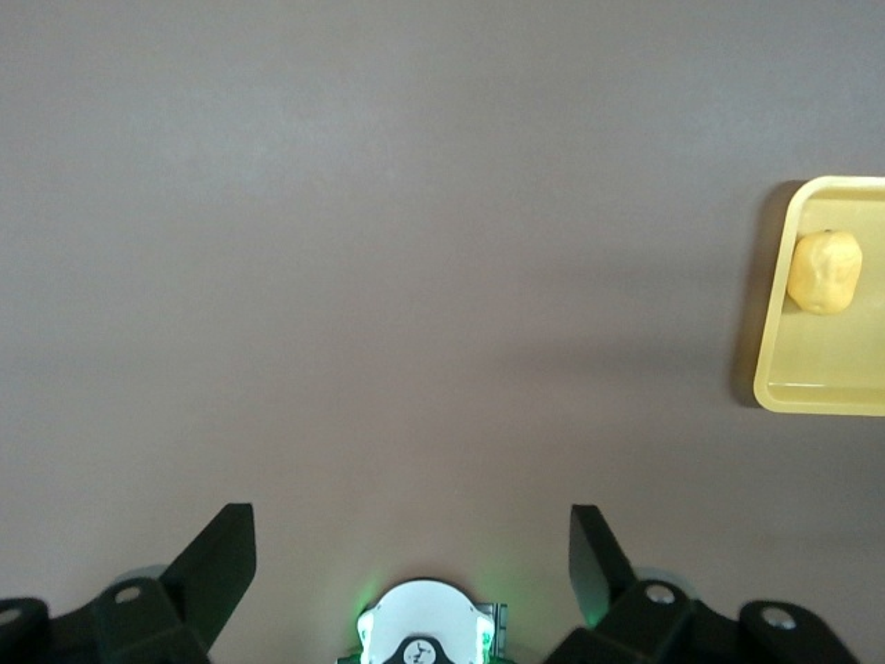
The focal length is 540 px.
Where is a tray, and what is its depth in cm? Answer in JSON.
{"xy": [822, 363], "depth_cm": 59.8}
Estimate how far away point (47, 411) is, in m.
0.652
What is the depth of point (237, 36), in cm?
53.3
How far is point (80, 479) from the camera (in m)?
0.675
